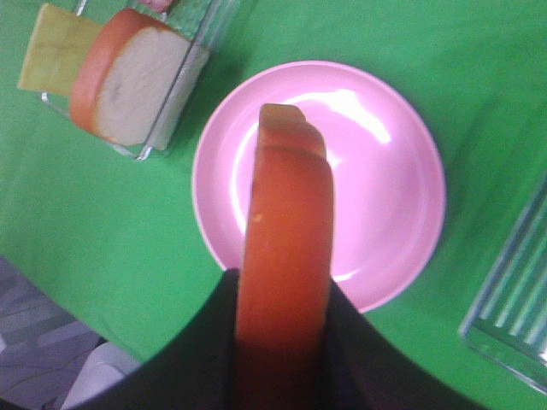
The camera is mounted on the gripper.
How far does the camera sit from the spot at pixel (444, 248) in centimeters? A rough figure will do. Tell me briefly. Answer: 34cm, roughly.
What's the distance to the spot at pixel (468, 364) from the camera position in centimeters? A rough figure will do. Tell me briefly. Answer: Looks like 33cm.
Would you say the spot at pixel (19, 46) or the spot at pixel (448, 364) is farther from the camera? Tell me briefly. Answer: Farther: the spot at pixel (19, 46)
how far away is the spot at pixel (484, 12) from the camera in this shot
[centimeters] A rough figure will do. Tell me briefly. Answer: Around 33cm.
